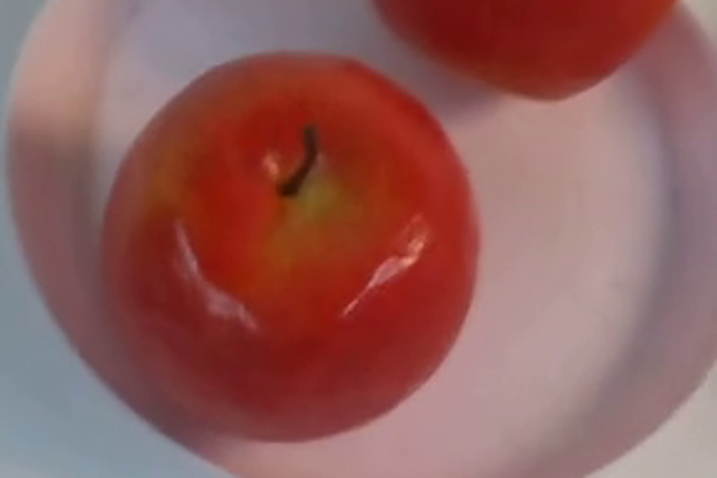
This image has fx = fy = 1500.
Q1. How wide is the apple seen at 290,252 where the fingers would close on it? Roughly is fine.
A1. about 8 cm

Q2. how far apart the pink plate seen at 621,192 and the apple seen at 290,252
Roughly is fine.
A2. about 13 cm

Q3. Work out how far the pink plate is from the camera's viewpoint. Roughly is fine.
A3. about 38 cm

